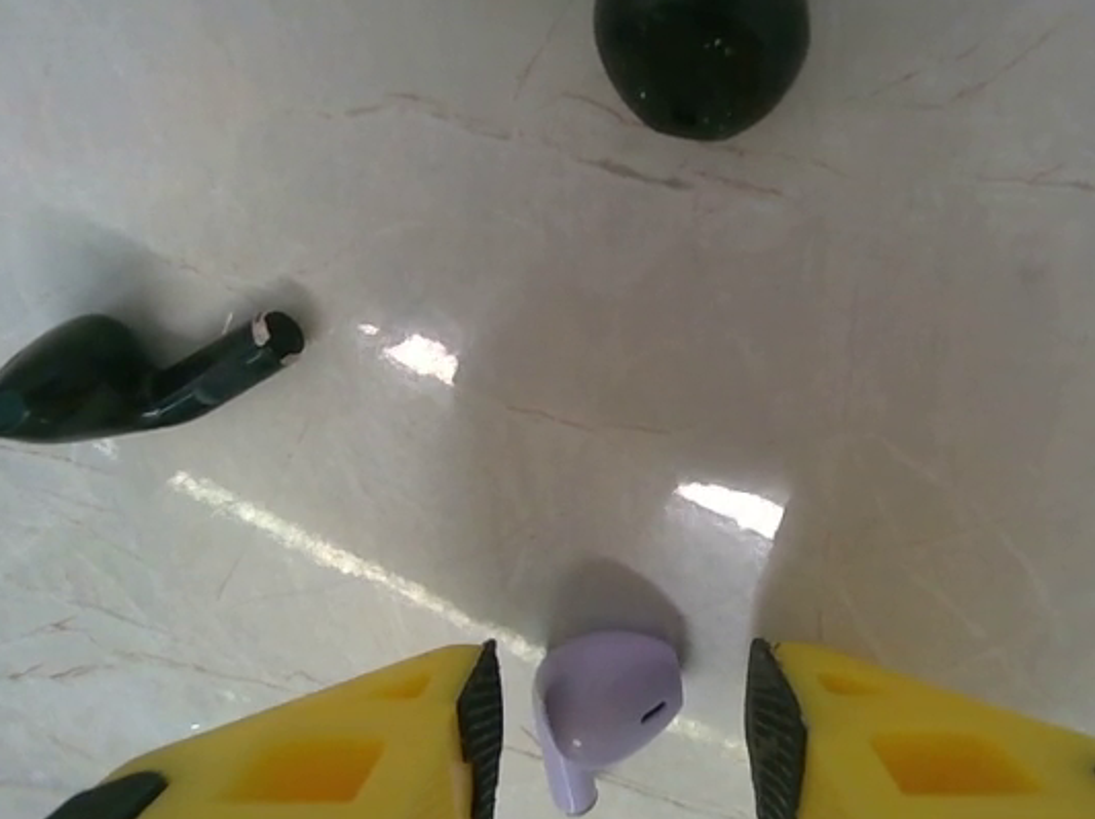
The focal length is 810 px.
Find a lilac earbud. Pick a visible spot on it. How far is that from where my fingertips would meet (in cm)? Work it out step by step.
Where the fingertips would meet: pixel (621, 684), depth ≈ 9.3 cm
Lilac earbud: pixel (607, 694), depth ≈ 9.0 cm
Ahead = object depth − fingertip depth = 9.0 − 9.3 = -0.3 cm
Right of the fingertips ≈ -0.2 cm
Down from the fingertips ≈ 0.0 cm
Straight-line distance = √(ahead² + right² + down²) = √((-0.3)² + (-0.2)² + 0.0²) = 0.4 cm
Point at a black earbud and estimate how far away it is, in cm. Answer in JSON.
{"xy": [81, 382], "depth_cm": 8.3}
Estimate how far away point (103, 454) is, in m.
0.101
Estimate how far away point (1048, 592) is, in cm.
8.2
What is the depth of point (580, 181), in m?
0.073
